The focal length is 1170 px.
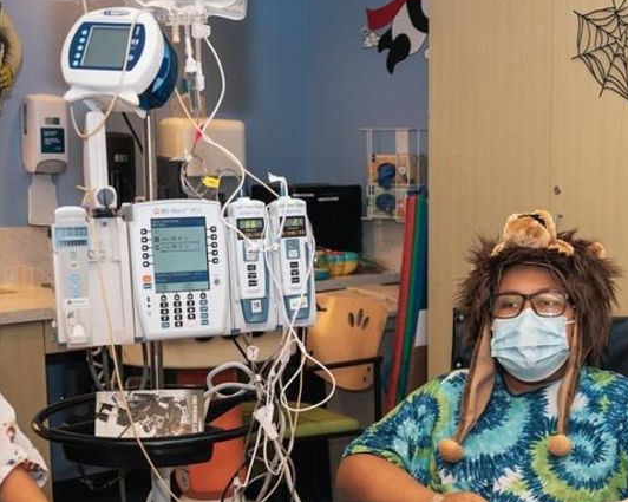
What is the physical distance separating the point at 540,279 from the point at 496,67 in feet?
5.69

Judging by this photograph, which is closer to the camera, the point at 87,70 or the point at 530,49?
the point at 87,70

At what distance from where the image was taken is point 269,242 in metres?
2.40

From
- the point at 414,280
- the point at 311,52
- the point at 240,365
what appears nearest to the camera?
the point at 240,365

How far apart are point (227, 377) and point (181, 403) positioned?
1572 millimetres

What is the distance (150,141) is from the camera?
249 cm

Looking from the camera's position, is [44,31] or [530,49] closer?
[530,49]

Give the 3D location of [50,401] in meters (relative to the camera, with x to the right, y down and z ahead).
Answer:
(-1.00, 0.58, 4.56)

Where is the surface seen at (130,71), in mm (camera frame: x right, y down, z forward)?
(-332, -326, 2224)

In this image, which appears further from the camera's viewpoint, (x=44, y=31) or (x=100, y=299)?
(x=44, y=31)

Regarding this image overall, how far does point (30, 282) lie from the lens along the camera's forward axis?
4.66 m

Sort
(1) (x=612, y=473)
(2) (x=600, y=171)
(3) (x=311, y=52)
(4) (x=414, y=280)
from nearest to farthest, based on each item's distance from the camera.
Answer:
1. (1) (x=612, y=473)
2. (2) (x=600, y=171)
3. (4) (x=414, y=280)
4. (3) (x=311, y=52)

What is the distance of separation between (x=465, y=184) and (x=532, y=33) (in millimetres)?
554

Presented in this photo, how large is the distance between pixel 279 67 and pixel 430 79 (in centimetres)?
158

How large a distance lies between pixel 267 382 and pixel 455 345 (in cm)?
41

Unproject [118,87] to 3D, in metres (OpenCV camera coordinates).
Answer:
(-0.36, -0.30, 2.24)

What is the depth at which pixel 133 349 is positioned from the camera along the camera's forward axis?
400cm

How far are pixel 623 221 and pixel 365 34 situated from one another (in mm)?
2103

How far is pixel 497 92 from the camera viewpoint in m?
3.82

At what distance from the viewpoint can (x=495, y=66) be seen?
383 centimetres

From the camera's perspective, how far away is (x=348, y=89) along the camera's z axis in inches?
210

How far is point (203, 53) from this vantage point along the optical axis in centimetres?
522

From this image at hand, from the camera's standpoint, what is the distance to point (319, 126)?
552 centimetres
